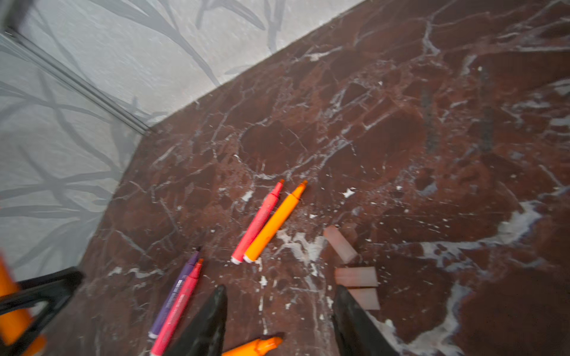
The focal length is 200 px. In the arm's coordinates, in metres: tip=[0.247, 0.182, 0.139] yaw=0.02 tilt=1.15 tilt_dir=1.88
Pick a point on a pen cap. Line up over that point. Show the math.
Pen cap: pixel (266, 345)
Going straight down, the gripper lands at: (349, 309)
Error right in the picture ≈ -0.084 m
Error up in the picture ≈ -0.026 m
Picture right, in the arm's axes = (cos(yaw), sin(yaw)) = (cos(0.02), sin(0.02)) = (1.000, 0.020)
Picture up, in the arm's axes = (-sin(yaw), cos(yaw)) = (-0.020, 1.000)
Move = error right * picture right + error up * picture up = -0.084 * (1.000, 0.020) + (-0.026) * (-0.020, 1.000) = (-0.083, -0.028) m
New position = tip + move = (0.247, 0.182) + (-0.083, -0.028) = (0.164, 0.154) m
Length of the move = sqrt((-0.083)^2 + (-0.028)^2) = 0.088 m
Lined up before the move (within 0.02 m)? 0.088 >= 0.02, so no
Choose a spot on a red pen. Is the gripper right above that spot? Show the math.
Red pen: pixel (270, 202)
Going straight down, the gripper lands at: (349, 309)
Error right in the picture ≈ -0.080 m
Error up in the picture ≈ 0.122 m
Picture right, in the arm's axes = (cos(yaw), sin(yaw)) = (cos(0.02), sin(0.02)) = (1.000, 0.020)
Picture up, in the arm's axes = (-sin(yaw), cos(yaw)) = (-0.020, 1.000)
Move = error right * picture right + error up * picture up = -0.080 * (1.000, 0.020) + 0.122 * (-0.020, 1.000) = (-0.082, 0.120) m
New position = tip + move = (0.247, 0.182) + (-0.082, 0.120) = (0.165, 0.302) m
Length of the move = sqrt((-0.082)^2 + 0.120^2) = 0.145 m
Lined up (within 0.02 m)? 0.145 >= 0.02, so no
